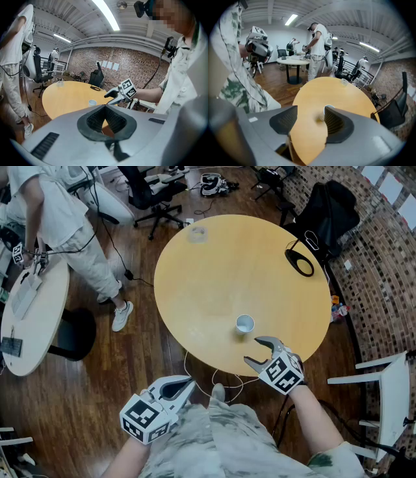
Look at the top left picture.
The z-distance from the camera to the spot at column 61, row 58 is 393 cm.
From the lens, the cup at column 93, row 103 is about 45 cm away.
The distance from the camera to the spot at column 116, row 53 is 177 cm.
The direct distance between the spot at column 135, row 81 and the cup at column 93, row 103 works out to 157 cm.
